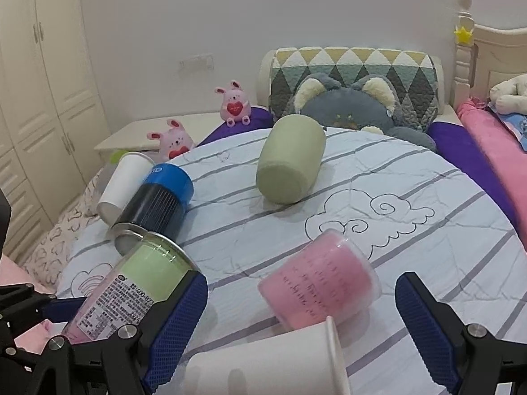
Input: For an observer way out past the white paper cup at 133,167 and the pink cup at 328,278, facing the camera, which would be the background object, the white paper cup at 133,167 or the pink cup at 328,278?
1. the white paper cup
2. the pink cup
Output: 2
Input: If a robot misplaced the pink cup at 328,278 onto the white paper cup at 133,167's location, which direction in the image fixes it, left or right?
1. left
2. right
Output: 2
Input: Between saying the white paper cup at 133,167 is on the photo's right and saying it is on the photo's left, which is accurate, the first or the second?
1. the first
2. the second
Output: 2
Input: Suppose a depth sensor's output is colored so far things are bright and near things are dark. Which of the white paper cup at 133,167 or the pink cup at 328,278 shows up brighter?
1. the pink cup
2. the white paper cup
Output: 2
